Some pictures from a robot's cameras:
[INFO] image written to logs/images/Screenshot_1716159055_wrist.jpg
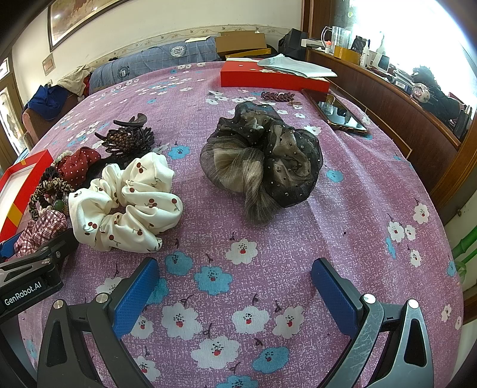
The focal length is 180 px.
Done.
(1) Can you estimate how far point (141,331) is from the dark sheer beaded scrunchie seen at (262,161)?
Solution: 139 millimeters
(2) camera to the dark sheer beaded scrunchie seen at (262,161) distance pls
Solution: 122 millimeters
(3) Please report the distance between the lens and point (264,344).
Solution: 83 millimeters
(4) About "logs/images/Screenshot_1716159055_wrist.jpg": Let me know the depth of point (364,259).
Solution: 109 millimeters
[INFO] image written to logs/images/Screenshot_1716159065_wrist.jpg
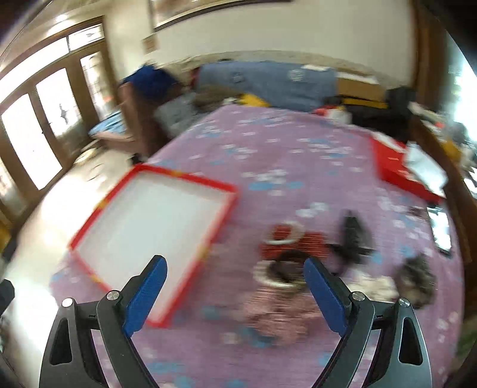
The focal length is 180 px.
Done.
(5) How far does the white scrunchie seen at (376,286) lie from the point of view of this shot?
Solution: 175 millimeters
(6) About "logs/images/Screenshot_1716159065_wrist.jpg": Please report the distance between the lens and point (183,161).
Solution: 444 millimeters
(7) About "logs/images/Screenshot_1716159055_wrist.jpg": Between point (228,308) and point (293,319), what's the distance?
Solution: 40 millimeters
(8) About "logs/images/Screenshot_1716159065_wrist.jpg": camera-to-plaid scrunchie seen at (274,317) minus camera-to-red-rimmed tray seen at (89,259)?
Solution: -73 millimeters
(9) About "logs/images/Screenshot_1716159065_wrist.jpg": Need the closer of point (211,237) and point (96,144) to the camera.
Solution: Point (211,237)
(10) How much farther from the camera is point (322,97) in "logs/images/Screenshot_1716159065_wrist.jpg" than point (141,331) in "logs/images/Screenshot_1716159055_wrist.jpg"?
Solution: 1103 millimeters
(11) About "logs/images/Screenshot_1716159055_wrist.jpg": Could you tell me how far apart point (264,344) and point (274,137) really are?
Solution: 132 millimeters
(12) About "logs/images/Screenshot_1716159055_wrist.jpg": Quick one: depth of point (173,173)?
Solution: 113 millimeters
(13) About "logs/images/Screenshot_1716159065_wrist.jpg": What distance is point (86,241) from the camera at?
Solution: 284 millimeters
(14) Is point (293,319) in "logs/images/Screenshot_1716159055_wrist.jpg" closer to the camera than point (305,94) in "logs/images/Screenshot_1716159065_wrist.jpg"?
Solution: Yep
